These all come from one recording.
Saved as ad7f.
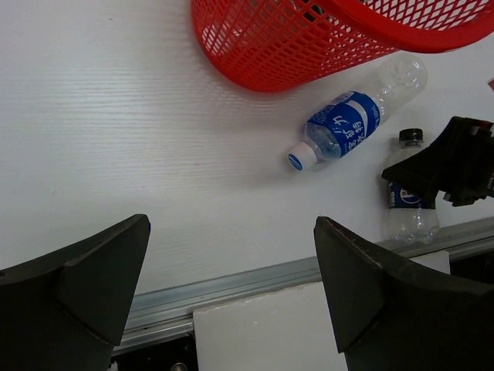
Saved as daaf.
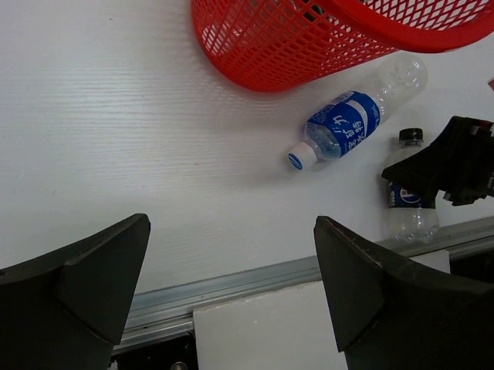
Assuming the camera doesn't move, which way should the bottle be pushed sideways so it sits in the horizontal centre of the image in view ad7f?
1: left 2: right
1
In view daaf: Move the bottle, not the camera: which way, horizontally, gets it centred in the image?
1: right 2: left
2
